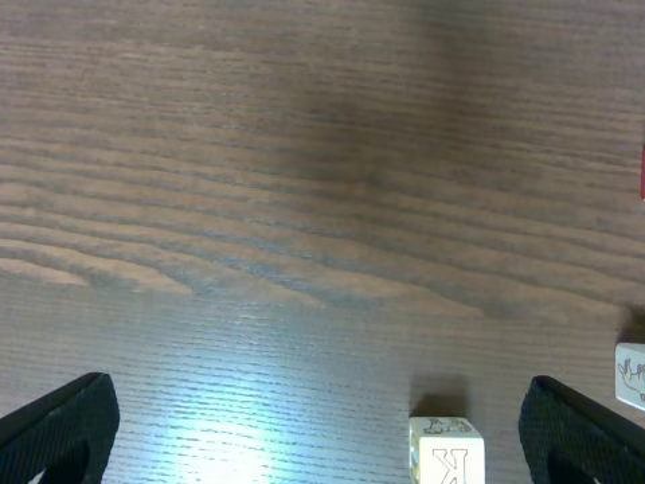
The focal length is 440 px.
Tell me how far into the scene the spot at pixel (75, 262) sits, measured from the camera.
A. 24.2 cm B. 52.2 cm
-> A
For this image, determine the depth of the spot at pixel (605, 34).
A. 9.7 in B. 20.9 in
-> A
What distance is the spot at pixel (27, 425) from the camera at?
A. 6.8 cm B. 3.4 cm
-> A
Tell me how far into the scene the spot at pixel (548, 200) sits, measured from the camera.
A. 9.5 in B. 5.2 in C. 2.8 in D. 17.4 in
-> A
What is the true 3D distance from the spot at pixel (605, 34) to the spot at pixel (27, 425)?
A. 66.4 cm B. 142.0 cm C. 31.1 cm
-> C
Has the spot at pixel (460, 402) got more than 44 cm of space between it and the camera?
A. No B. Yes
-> A
